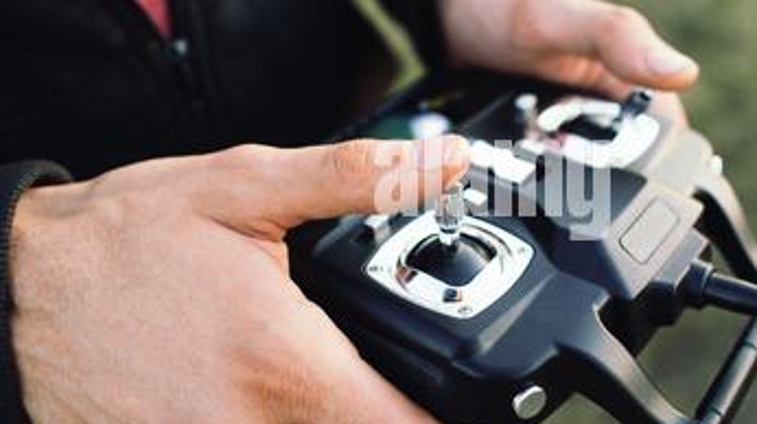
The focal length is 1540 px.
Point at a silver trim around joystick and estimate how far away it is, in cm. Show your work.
Location: (438, 289)
Endpoints: (366, 265), (528, 263)
Size in the image = sqrt((528 - 366)**2 + (265 - 263)**2) = 162 px
Actual size ~ 4.9 cm
Distance = focal length * actual size / size in the image = 1540 * 4.9 / 162 = 46.6 cm
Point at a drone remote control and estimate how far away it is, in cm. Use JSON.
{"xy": [550, 265], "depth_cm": 46.4}
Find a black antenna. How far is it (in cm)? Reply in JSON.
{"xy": [744, 298], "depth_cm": 47.4}
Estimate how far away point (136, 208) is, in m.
0.442
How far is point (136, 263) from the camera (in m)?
0.436
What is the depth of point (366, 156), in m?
0.429
